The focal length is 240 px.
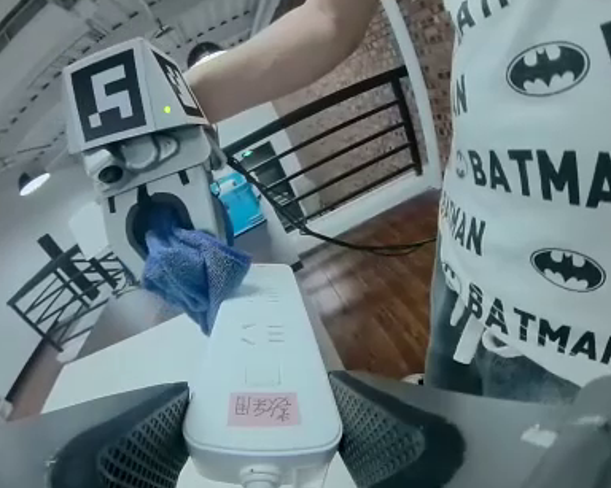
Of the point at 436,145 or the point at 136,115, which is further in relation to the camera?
the point at 436,145

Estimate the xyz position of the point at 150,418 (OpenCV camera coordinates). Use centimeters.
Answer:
(-5.0, 6.1, 5.9)

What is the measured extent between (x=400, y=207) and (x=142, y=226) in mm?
1968

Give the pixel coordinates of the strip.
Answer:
[263, 371]

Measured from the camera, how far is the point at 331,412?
8.7cm

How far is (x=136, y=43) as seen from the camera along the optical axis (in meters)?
0.095

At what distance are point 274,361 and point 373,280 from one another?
52.73 inches

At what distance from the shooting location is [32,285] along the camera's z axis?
1399 mm

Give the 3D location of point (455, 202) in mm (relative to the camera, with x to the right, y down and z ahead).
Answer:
(128, -35, 194)

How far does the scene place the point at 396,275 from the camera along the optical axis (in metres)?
1.344

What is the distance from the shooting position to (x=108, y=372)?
0.411 meters

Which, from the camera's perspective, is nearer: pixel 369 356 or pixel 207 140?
pixel 207 140

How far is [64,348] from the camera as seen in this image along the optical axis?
1635mm

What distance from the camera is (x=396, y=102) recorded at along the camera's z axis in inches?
67.00

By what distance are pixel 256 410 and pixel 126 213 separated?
6.63 inches

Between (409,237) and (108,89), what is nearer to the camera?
(108,89)

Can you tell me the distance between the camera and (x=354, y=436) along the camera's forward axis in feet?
0.273

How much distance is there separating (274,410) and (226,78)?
0.266 meters
